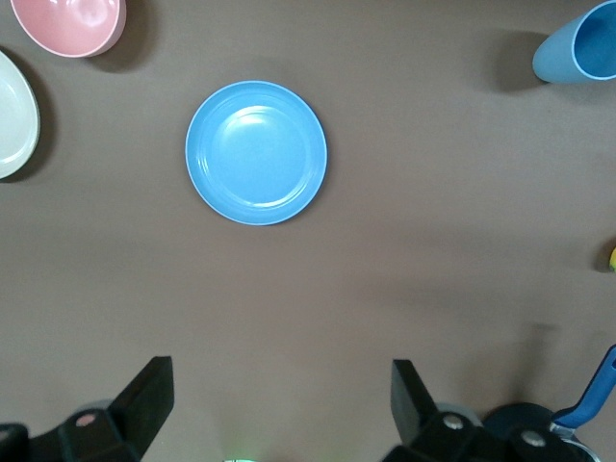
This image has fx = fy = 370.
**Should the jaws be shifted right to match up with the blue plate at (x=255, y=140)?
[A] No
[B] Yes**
A

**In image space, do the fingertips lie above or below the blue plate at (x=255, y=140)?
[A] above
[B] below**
B

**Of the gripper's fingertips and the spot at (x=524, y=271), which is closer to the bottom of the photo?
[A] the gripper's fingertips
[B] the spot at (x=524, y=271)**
A

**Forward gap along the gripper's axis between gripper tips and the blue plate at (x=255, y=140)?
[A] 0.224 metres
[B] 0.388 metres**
B

